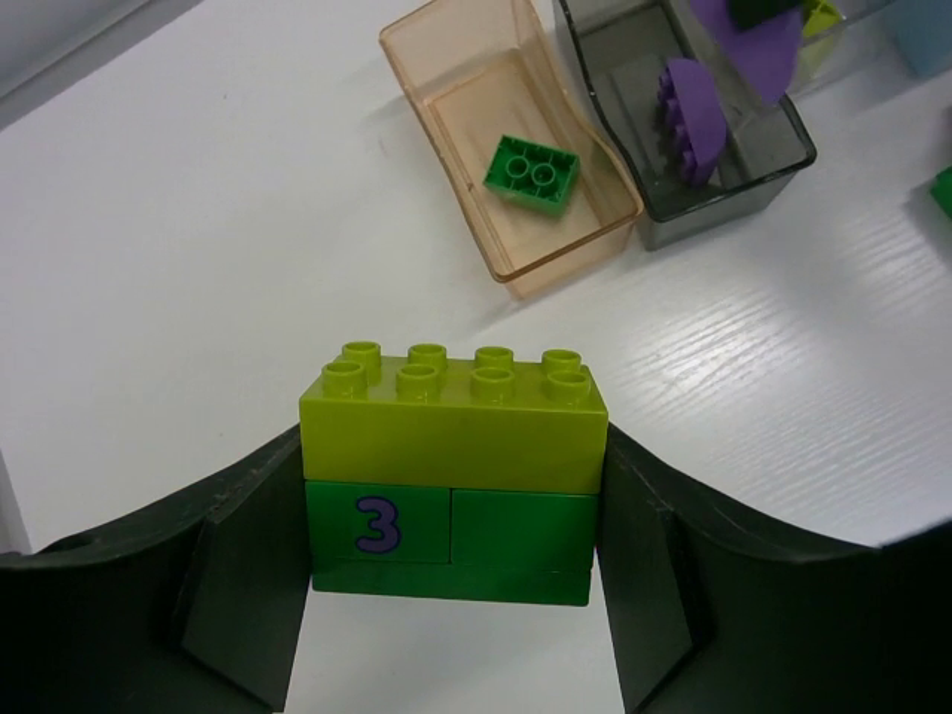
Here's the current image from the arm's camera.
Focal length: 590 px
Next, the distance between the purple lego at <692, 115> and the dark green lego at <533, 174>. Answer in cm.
Roughly 8.9 cm in a straight line.
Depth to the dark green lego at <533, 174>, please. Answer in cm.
I'd say 33.2 cm.
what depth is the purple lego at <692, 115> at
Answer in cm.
28.9 cm or so.
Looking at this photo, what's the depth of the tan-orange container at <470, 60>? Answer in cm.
Somewhere near 36.6 cm.
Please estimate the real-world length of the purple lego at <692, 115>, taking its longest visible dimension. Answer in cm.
About 6.1 cm.
